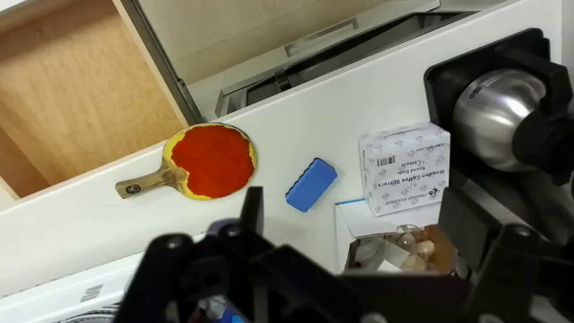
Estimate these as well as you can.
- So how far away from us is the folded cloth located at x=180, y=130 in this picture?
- This photo doesn't show any folded cloth.
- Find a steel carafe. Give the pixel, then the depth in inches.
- x=497, y=119, 22.1 inches
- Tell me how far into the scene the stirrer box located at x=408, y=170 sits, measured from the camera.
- Approximately 24.2 inches.
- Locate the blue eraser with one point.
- x=311, y=184
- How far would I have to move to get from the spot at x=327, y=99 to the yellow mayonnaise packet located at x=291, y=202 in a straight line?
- I can't find the yellow mayonnaise packet in this picture.
